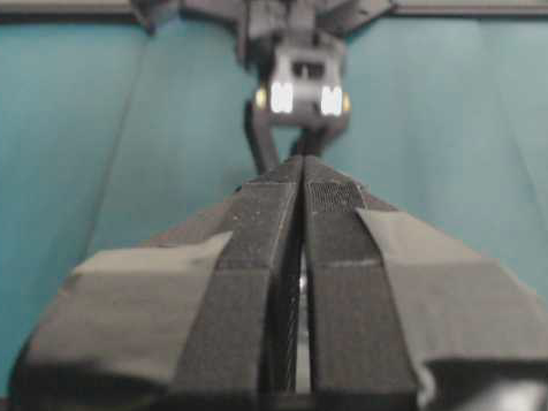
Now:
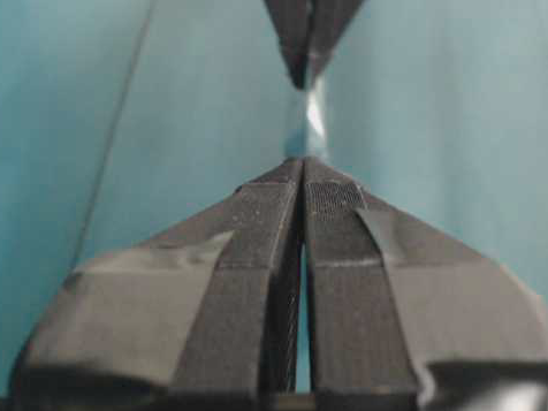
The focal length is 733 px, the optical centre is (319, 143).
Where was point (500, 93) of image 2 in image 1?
[470, 192]
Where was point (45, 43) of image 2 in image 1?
[17, 163]
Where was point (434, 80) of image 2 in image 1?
[404, 181]
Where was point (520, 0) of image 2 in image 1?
[486, 95]
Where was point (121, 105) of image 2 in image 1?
[92, 224]
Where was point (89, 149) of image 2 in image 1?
[60, 273]
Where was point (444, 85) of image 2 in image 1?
[415, 186]
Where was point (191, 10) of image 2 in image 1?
[162, 122]
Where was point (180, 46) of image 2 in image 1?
[151, 160]
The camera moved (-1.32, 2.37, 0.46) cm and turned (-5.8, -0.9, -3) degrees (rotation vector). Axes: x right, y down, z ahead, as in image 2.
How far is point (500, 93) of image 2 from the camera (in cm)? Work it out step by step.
Same point in image 1: (470, 192)
Lens distortion: small
Corrected for the turn = (470, 192) rotated by (5.8, 0.9, 3) degrees = (481, 126)
Parallax in y = 126 - 93 = 33 px
Pixels from centre = 126 - 143 = -17 px
Depth = (focal length * move down - pixels from centre * move ahead) / parallax = (733 * 2.37 - (-17) * 0.46) / 33 = (1737.21 - (-7.82)) / 33 = 1745.03 / 33 = 52.9 cm
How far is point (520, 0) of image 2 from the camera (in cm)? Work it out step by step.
Same point in image 1: (486, 95)
Lens distortion: small
Corrected for the turn = (486, 95) rotated by (5.8, 0.9, 3) degrees = (504, 29)
Parallax in y = 29 - 0 = 29 px
Pixels from centre = 29 - 143 = -114 px
Depth = (focal length * move down - pixels from centre * move ahead) / parallax = (733 * 2.37 - (-114) * 0.46) / 29 = (1737.21 - (-52.44)) / 29 = 1789.65 / 29 = 61.7 cm
